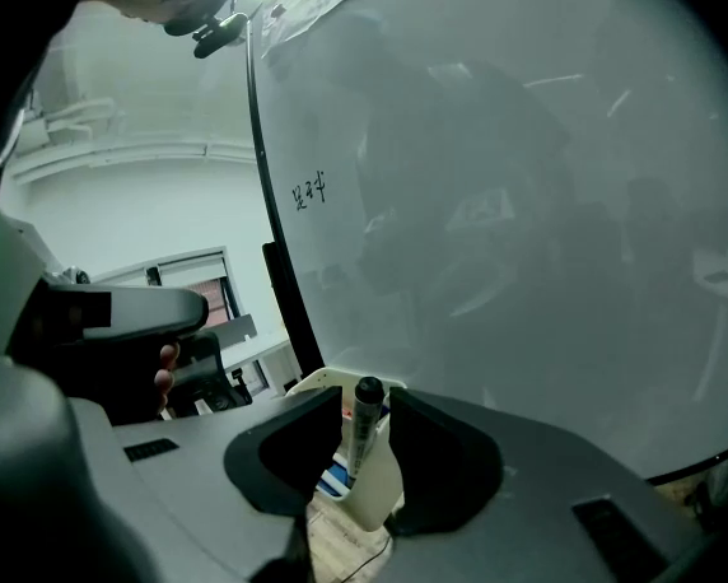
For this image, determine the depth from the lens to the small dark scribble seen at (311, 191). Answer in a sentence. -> In camera coordinates, the small dark scribble seen at (311, 191) has a depth of 6.6 inches.
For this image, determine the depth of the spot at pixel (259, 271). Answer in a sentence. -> In camera coordinates, the spot at pixel (259, 271) has a depth of 79.8 inches.
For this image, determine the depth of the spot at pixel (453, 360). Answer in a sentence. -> In camera coordinates, the spot at pixel (453, 360) has a depth of 5.2 inches.
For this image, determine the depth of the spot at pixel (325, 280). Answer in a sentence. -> In camera coordinates, the spot at pixel (325, 280) has a depth of 7.4 inches.
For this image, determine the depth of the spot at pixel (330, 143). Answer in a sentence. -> In camera coordinates, the spot at pixel (330, 143) has a depth of 5.6 inches.
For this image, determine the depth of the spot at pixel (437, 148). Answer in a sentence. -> In camera coordinates, the spot at pixel (437, 148) has a depth of 4.0 inches.
